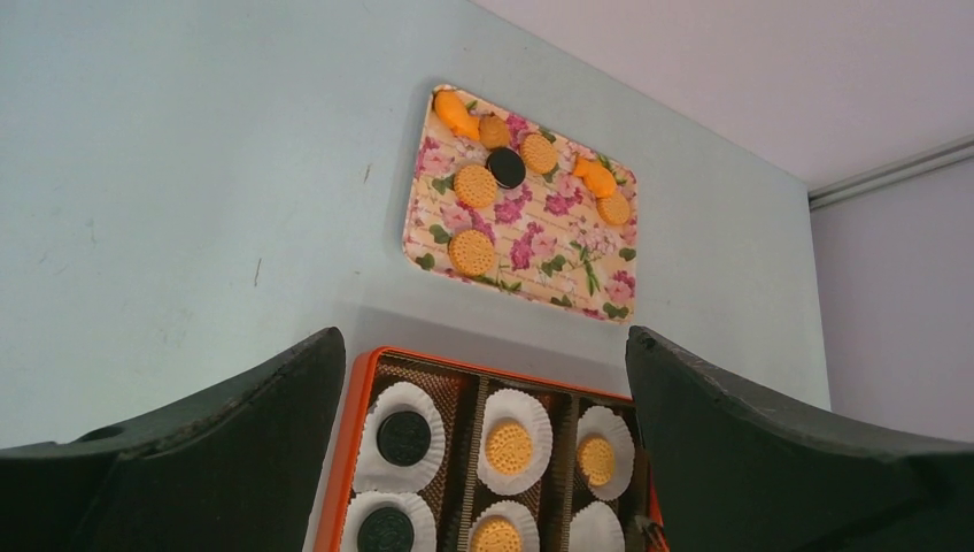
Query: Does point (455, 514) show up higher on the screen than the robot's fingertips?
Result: No.
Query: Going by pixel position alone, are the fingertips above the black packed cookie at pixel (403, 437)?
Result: Yes.
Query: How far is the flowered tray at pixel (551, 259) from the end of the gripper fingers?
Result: Looks like 42.4 centimetres.
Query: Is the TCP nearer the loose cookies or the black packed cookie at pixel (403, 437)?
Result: the black packed cookie
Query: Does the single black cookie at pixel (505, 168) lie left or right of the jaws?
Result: Right, I think.
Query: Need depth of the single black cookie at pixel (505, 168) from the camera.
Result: Approximately 54.9 centimetres.
